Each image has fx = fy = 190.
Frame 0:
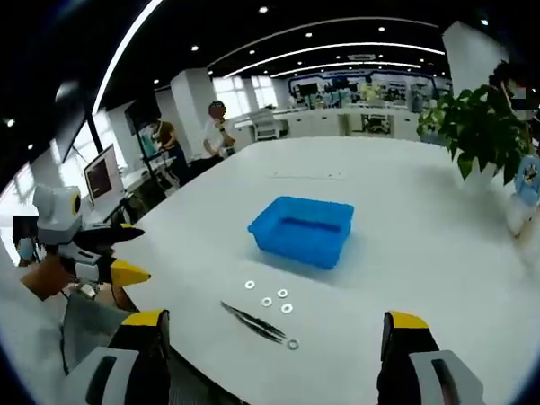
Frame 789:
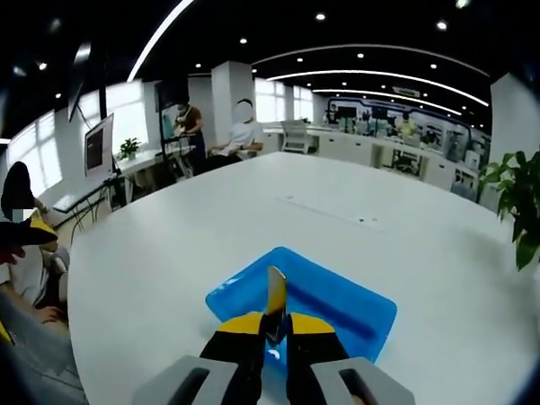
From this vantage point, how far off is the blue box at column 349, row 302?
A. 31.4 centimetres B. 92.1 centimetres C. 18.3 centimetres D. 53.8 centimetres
C. 18.3 centimetres

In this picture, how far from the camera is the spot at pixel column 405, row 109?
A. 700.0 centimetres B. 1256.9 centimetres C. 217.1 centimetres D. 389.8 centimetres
D. 389.8 centimetres

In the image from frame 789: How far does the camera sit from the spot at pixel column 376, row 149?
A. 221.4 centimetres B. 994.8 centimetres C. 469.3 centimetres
A. 221.4 centimetres

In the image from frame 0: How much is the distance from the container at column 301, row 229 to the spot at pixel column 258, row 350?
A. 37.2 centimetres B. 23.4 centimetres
B. 23.4 centimetres

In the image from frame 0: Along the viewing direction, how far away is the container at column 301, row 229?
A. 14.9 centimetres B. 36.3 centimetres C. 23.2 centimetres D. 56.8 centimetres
B. 36.3 centimetres

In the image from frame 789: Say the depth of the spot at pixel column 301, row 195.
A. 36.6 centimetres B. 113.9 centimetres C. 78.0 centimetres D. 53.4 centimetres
D. 53.4 centimetres

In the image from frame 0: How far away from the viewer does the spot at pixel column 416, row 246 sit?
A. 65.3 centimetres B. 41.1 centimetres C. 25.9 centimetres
C. 25.9 centimetres

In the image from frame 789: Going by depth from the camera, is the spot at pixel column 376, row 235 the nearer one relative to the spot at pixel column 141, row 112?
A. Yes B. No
A. Yes

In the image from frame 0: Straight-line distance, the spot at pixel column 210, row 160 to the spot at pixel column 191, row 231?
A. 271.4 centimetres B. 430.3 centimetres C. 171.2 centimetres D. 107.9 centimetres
C. 171.2 centimetres

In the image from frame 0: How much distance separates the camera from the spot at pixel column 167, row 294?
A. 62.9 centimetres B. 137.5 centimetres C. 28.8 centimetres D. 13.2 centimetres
C. 28.8 centimetres

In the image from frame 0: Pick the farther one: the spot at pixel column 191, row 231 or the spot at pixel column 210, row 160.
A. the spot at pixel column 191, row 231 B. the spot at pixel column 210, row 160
B. the spot at pixel column 210, row 160

